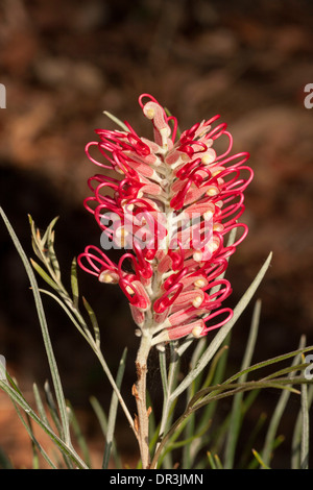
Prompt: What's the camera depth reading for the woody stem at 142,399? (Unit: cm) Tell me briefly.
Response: 28.0 cm from the camera.

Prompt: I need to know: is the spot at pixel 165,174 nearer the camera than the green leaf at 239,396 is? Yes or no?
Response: yes

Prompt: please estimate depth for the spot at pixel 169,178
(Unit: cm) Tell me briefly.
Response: The spot at pixel 169,178 sits about 28.1 cm away.

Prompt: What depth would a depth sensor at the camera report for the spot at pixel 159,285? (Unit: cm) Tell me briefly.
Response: The depth is 28.3 cm.

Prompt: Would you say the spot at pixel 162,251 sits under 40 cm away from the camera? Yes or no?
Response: yes

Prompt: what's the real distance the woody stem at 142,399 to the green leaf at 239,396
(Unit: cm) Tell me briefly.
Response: Somewhere around 8.4 cm.

